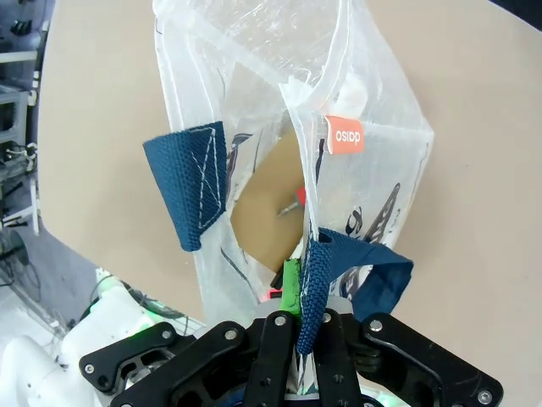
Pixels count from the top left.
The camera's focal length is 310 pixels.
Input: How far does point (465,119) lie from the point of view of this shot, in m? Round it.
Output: 0.30 meters
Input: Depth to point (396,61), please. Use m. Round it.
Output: 0.30 meters
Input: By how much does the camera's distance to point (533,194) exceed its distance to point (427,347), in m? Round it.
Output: 0.21 meters
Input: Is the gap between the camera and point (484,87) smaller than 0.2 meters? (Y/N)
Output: N
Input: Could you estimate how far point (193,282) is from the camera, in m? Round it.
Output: 0.46 meters
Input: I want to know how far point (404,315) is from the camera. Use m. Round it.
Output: 0.38 meters
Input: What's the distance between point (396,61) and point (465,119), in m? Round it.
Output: 0.10 meters
